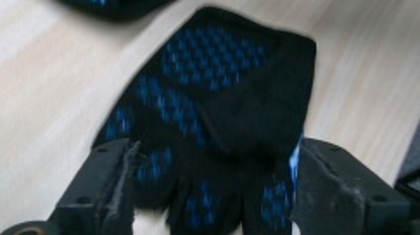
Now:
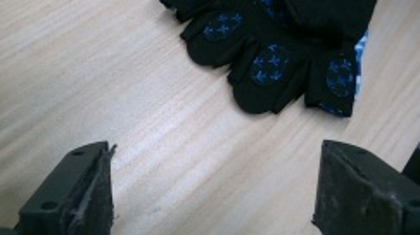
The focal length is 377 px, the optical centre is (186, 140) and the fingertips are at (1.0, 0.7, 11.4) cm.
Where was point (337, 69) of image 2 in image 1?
[272, 196]
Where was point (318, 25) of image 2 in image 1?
[249, 149]
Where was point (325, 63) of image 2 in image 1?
[258, 192]
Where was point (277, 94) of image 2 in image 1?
[215, 232]
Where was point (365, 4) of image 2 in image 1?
[295, 112]
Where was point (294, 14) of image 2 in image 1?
[222, 146]
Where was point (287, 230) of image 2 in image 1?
out of view
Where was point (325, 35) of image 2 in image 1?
[258, 155]
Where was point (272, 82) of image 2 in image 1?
[206, 226]
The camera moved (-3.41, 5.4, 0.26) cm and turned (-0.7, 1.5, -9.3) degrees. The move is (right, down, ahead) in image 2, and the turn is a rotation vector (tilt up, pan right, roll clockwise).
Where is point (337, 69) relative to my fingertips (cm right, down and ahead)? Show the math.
Match in image 1: (272, 196)
Lens distortion: small
Corrected for the turn = (272, 196) rotated by (0.7, -1.5, 9.3) degrees = (252, 203)
Disparity in y = 203 - 69 = 134 px
Pixels from centre = 203 - 140 = 63 px
Depth = (focal length * move down - pixels from centre * move ahead) / disparity = (377 * 5.4 - 63 * 0.26) / 134 = (2035.8 - 16.38) / 134 = 2019.42 / 134 = 15.1 cm
Right of the camera = (x - centre x) * depth / focal length = (337 - 186) * 15.1 / 377 = 6.0 cm
Down from the camera = (y - centre y) * depth / focal length = (69 - 140) * 15.1 / 377 = -2.8 cm
From the fingertips = (right, down, depth) - fingertips = (6.0, -2.8, 15.1) - (1.0, 0.7, 11.4) = (5.0, -3.5, 3.7) cm
Between the fingers? no
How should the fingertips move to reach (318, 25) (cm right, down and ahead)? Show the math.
Match in image 1: (249, 149)
Lens distortion: small
Corrected for the turn = (249, 149) rotated by (0.7, -1.5, 9.3) degrees = (237, 154)
Disparity in y = 154 - 25 = 129 px
Pixels from centre = 154 - 140 = 14 px
Depth = (focal length * move down - pixels from centre * move ahead) / disparity = (377 * 5.4 - 14 * 0.26) / 129 = (2035.8 - 3.64) / 129 = 2032.16 / 129 = 15.8 cm
Right of the camera = (x - centre x) * depth / focal length = (318 - 186) * 15.8 / 377 = 5.5 cm
Down from the camera = (y - centre y) * depth / focal length = (25 - 140) * 15.8 / 377 = -4.8 cm
From the fingertips = (right, down, depth) - fingertips = (5.5, -4.8, 15.8) - (1.0, 0.7, 11.4) = (4.5, -5.5, 4.4) cm
Between the fingers? no
